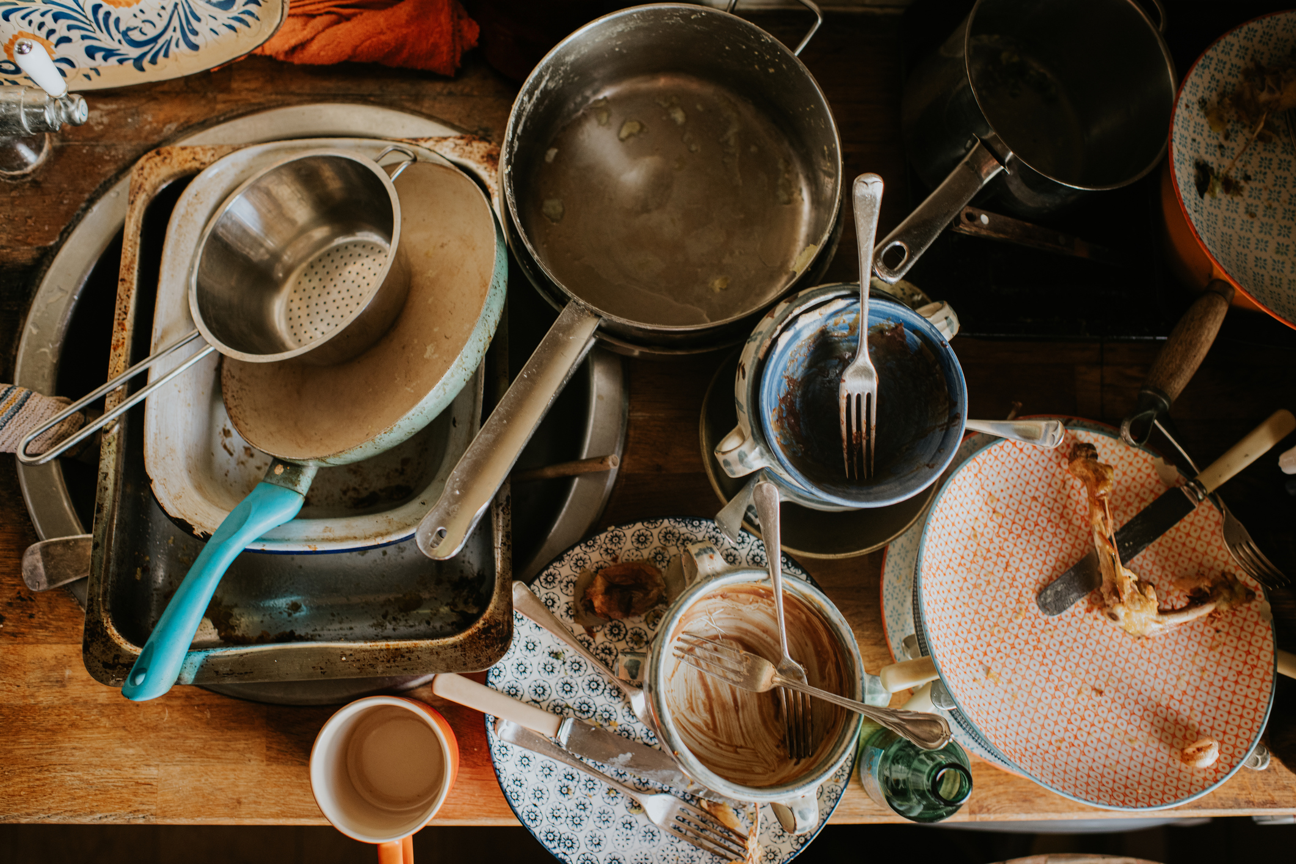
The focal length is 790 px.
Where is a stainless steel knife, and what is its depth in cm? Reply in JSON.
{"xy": [574, 735], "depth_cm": 51.5}
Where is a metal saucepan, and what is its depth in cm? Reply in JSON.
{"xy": [316, 394], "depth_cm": 52.9}
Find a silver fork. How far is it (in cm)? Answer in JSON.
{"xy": [861, 365], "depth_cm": 45.6}
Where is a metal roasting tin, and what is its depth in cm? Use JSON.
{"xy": [277, 587], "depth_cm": 53.9}
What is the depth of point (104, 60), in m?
0.591
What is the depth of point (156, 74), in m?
0.598
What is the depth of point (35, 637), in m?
0.550
